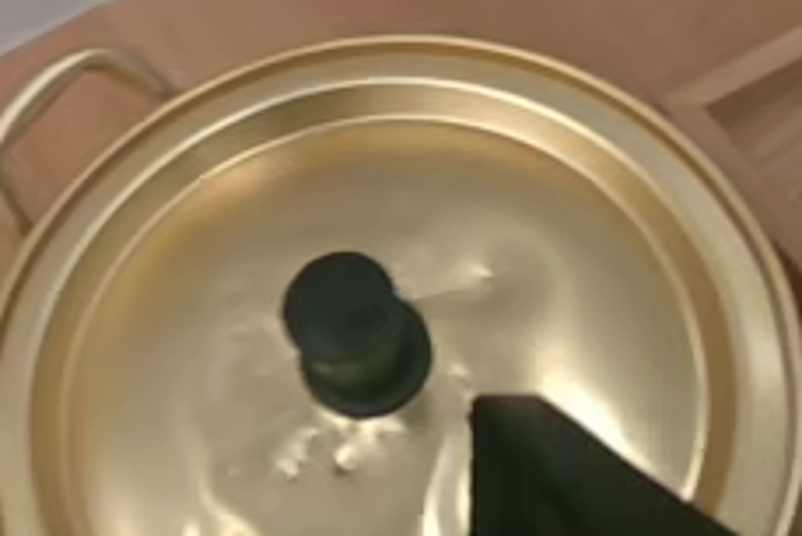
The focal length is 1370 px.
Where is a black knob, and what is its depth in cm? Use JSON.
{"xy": [358, 327], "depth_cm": 25.5}
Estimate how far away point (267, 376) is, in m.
0.281
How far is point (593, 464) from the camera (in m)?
0.097
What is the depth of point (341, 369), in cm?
25.7
